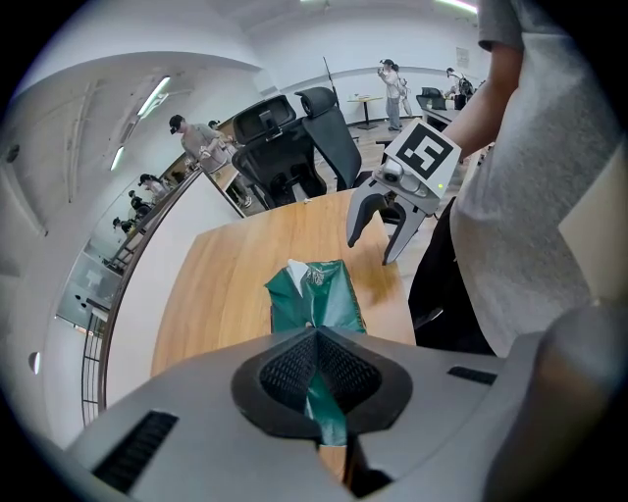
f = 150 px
- pixel (281, 194) z distance from camera: 1.04 metres
- pixel (302, 231)-to-pixel (199, 209) depth gap: 0.33 metres
- farther from lens, pixel (224, 230) or pixel (281, 163): Pixel (281, 163)
- camera distance pixel (280, 182) minus pixel (252, 138): 0.33 metres
